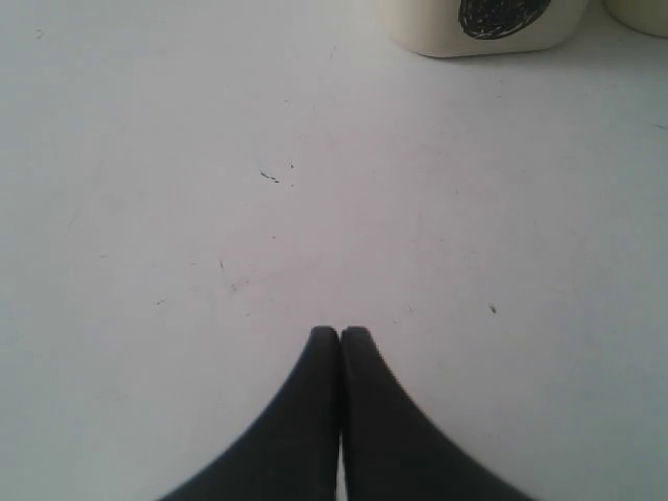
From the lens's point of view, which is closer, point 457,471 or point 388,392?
point 457,471

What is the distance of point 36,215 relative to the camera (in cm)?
29.2

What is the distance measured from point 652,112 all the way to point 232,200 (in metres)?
0.292

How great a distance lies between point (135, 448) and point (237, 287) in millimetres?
83

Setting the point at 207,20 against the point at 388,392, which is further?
the point at 207,20

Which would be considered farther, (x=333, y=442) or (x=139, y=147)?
(x=139, y=147)

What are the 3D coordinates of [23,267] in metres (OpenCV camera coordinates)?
(-0.159, 0.021, 0.268)

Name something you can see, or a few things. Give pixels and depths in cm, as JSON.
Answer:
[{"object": "circle bin", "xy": [492, 20], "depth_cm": 37.0}]

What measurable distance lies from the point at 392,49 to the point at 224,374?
0.960 feet

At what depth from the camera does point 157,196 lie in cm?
30.2

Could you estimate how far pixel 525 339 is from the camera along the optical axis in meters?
0.239

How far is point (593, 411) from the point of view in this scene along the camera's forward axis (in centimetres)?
21.6

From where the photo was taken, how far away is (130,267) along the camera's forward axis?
10.54 inches

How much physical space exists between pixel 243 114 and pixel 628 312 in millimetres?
259

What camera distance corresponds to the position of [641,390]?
0.223m

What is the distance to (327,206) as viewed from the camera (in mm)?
297

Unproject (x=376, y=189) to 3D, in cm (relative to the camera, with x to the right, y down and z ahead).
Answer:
(2.6, -2.3, 30.6)

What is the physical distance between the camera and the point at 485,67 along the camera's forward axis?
1.296 ft
